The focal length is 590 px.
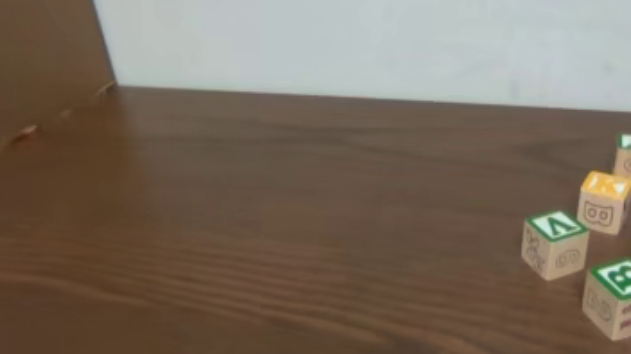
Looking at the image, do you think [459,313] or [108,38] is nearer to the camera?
[459,313]

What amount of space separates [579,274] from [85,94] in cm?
60.7

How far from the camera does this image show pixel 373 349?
32.5cm

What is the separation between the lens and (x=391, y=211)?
1.462ft

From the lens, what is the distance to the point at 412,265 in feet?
1.26

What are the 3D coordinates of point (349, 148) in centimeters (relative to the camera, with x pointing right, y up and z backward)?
(3.3, 2.7, -54.7)

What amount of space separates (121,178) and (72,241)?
0.10 m

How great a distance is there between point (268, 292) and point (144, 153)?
10.41 inches

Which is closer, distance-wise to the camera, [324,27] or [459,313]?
[459,313]

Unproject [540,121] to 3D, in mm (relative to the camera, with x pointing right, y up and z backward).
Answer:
(221, 55, -554)

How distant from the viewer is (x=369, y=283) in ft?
1.23

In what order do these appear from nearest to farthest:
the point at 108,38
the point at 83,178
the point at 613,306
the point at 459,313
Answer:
the point at 613,306 → the point at 459,313 → the point at 83,178 → the point at 108,38

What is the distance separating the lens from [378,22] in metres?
0.61

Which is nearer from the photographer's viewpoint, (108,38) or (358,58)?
(358,58)

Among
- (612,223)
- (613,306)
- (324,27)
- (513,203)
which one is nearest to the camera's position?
(613,306)

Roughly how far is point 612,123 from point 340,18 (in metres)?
0.30

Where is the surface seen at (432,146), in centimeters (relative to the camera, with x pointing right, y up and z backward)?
(10.9, 2.8, -53.2)

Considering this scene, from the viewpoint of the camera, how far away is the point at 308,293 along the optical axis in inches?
14.75

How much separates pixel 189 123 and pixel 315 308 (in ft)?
1.10

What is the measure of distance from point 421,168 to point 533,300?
0.18 meters

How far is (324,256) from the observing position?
0.41 metres

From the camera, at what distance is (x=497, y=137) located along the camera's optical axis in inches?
20.97

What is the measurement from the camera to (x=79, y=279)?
417 mm
